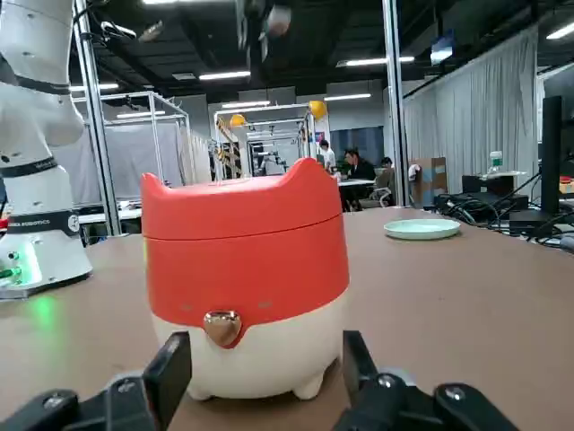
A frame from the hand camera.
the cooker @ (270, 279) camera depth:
239 mm
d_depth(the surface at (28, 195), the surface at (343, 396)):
381 mm
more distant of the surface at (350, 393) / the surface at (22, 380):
the surface at (22, 380)
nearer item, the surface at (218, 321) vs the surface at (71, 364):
the surface at (218, 321)
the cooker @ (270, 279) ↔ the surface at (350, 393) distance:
118 mm
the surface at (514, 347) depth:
334 mm
